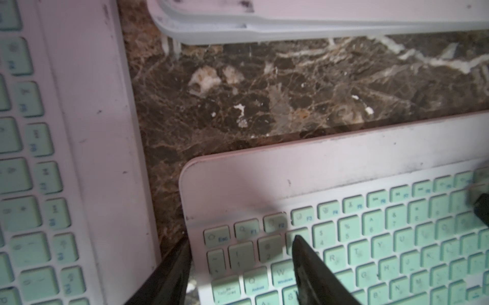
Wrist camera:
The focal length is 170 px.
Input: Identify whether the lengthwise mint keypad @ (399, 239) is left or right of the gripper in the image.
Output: Easy: right.
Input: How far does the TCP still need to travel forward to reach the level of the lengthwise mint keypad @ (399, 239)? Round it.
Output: Still 1 centimetre.
